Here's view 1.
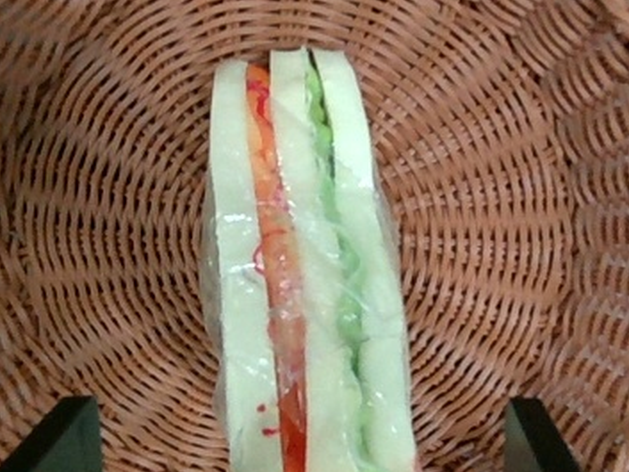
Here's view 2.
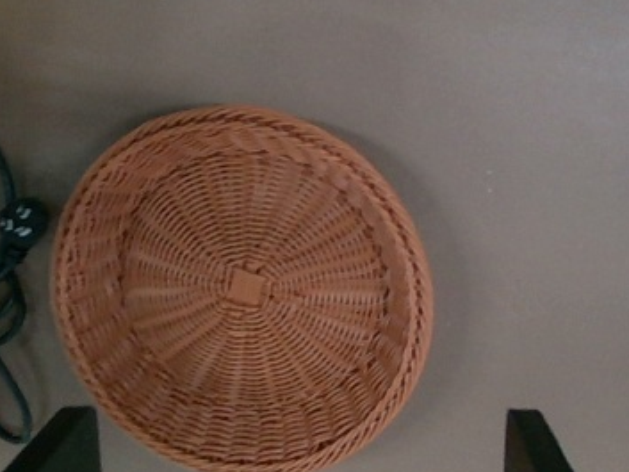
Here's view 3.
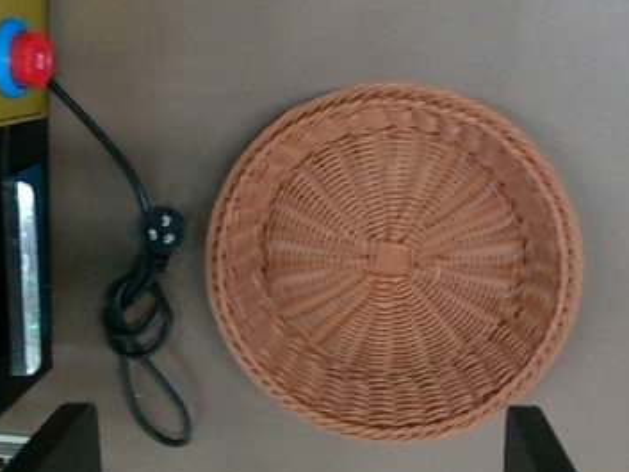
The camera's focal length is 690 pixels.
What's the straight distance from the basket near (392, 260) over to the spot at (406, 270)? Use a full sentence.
The segment joining the basket near (392, 260) and the spot at (406, 270) has a length of 1.4 cm.
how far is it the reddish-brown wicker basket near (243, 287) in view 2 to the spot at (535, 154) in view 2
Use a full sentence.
As the crow flies, the reddish-brown wicker basket near (243, 287) in view 2 to the spot at (535, 154) in view 2 is 25.1 cm.
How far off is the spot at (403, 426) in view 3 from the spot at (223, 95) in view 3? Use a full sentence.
The vector from the spot at (223, 95) in view 3 to the spot at (403, 426) in view 3 has a length of 31.3 cm.
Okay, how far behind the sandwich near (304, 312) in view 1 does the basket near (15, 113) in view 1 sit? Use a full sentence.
Along the optical axis, the basket near (15, 113) in view 1 is offset behind the sandwich near (304, 312) in view 1 by 8.3 cm.
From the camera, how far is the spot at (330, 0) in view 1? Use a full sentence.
Looking through the camera, the spot at (330, 0) in view 1 is about 24.9 cm away.
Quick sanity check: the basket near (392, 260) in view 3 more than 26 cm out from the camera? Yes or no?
yes
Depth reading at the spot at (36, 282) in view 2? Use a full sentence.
From the lens, the spot at (36, 282) in view 2 is about 61.1 cm away.
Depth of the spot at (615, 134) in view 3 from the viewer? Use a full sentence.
Measured from the camera, the spot at (615, 134) in view 3 is 54.3 cm away.
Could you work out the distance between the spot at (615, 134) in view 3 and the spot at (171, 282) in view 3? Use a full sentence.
Going straight from the spot at (615, 134) in view 3 to the spot at (171, 282) in view 3 covers 39.8 cm.
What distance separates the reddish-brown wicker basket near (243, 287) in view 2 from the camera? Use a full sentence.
The range from the camera to the reddish-brown wicker basket near (243, 287) in view 2 is 56.0 cm.
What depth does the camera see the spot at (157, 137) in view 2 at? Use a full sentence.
From where the picture was taken, the spot at (157, 137) in view 2 is about 50.2 cm away.
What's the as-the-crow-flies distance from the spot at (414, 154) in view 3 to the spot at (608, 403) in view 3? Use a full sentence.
A string stretched from the spot at (414, 154) in view 3 to the spot at (608, 403) in view 3 would measure 28.5 cm.
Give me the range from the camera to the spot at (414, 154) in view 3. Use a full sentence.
The camera sees the spot at (414, 154) in view 3 at a depth of 55.2 cm.
